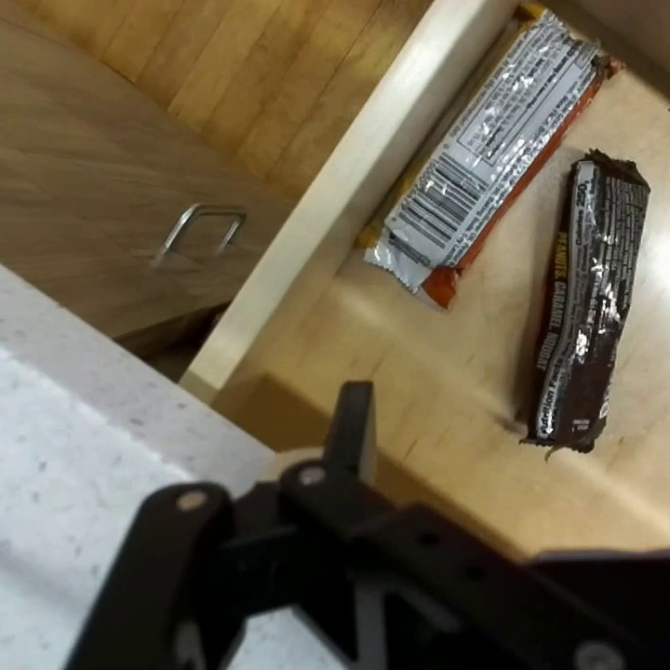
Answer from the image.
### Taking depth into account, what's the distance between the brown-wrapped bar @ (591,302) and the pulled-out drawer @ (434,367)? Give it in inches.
3.1 in.

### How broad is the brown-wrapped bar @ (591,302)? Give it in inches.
1.4 in.

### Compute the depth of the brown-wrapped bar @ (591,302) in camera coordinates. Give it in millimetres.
271 mm.

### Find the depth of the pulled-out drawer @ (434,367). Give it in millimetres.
308 mm.

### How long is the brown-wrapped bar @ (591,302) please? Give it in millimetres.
120 mm.

